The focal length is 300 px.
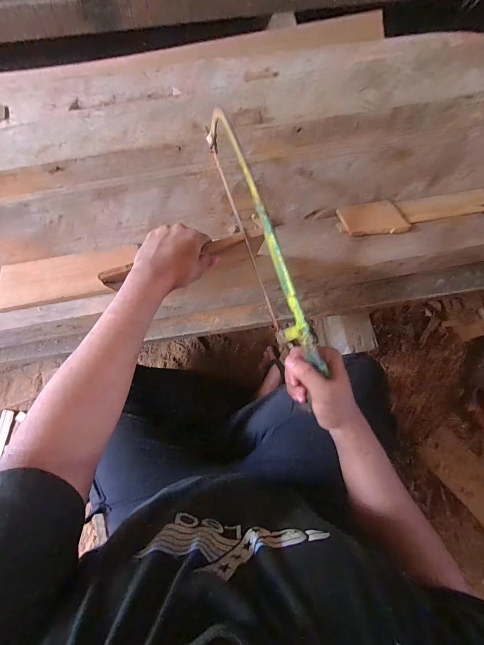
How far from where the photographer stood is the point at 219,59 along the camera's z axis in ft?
2.26

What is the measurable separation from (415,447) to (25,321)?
3.177 ft

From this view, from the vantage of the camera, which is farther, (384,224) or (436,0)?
(436,0)

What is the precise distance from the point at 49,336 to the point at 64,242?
0.588 feet

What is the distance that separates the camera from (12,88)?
0.65 metres

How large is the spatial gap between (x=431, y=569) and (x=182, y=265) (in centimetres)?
46.7

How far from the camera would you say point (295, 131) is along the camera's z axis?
0.57 m

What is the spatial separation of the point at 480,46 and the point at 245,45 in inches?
20.13

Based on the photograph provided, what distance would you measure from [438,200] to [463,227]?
84mm

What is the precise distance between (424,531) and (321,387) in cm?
21.9

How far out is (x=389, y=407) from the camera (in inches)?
33.92

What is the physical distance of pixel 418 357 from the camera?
2.866ft

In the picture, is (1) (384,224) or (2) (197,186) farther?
(1) (384,224)

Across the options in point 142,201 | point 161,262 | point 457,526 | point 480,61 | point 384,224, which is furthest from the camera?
point 457,526

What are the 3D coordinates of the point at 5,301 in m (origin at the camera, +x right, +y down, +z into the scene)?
(-0.420, -0.038, 0.502)

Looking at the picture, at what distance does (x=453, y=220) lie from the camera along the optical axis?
62.3 centimetres

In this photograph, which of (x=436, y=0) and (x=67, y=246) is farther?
(x=436, y=0)

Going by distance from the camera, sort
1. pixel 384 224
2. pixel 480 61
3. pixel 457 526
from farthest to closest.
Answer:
pixel 457 526 → pixel 480 61 → pixel 384 224

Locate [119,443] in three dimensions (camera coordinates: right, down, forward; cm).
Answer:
(-24.2, 23.6, 56.7)

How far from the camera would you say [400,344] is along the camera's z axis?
0.85 metres

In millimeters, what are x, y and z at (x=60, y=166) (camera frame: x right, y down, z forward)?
(-327, -279, 518)

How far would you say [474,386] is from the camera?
0.84m

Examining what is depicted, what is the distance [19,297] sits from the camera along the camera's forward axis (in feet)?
1.66
